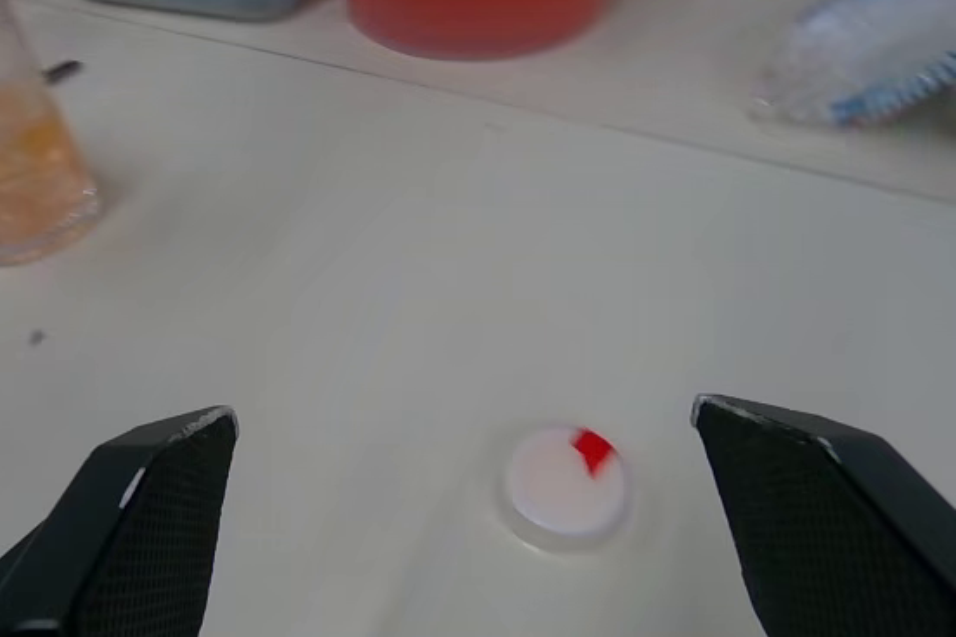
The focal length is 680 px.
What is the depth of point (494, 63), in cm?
36.8
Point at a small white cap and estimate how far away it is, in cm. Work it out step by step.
Location: (568, 490)
Edge pixels: (506, 487), (629, 487)
Apparent size = 629 - 506 = 123 px
Physical size ≈ 3.4 cm
Depth = focal length × physical size / apparent size = 680 × 3.4 / 123 = 18.8 cm
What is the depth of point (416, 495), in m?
0.20
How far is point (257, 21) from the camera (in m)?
0.41
